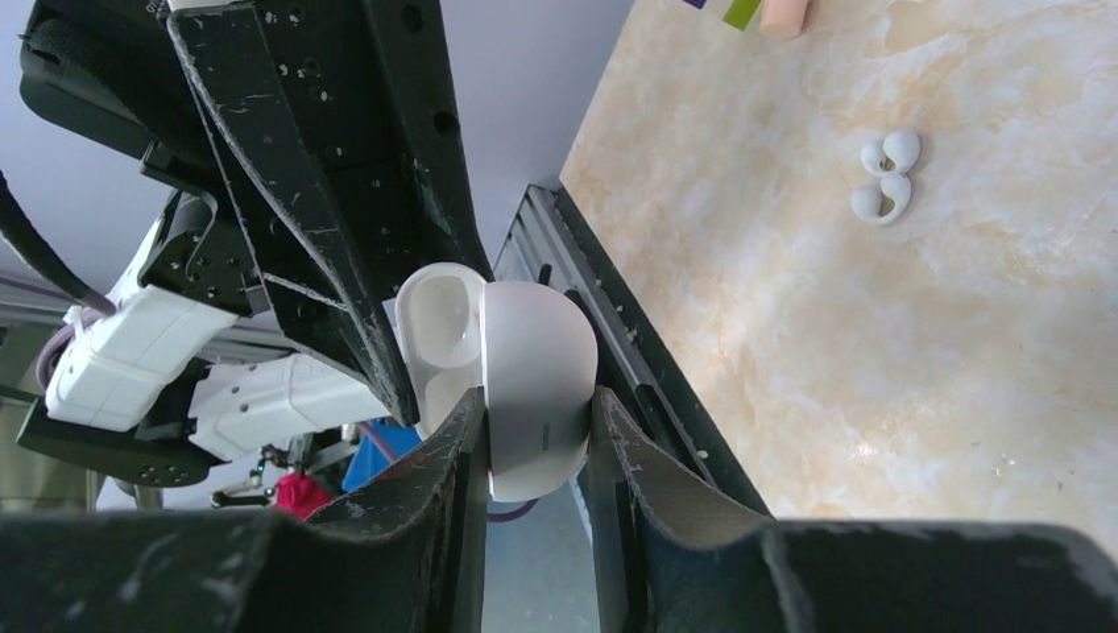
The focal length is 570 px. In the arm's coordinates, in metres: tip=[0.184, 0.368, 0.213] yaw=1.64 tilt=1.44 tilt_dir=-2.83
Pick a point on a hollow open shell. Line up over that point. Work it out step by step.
Hollow open shell: at (441, 323)
Spot straight below the gripper: (544, 398)
Error right in the image ≈ 0.007 m (measured in the arm's xy plane; from this camera angle, the point appears left of the landing spot)
Error up in the image ≈ 0.013 m
Image right, in the arm's axes = (cos(yaw), sin(yaw)) = (cos(1.64), sin(1.64)) = (-0.069, 0.998)
Image up, in the arm's axes = (-sin(yaw), cos(yaw)) = (-0.998, -0.069)
Move = error right * image right + error up * image up = 0.007 * (-0.069, 0.998) + 0.013 * (-0.998, -0.069) = (-0.013, 0.006) m
Goal = tip + move = (0.184, 0.368) + (-0.013, 0.006) = (0.171, 0.374) m
Length of the move = sqrt((-0.013)^2 + 0.006^2) = 0.014 m
Lined up already (within 0.02 m)? 0.014 < 0.02, so yes
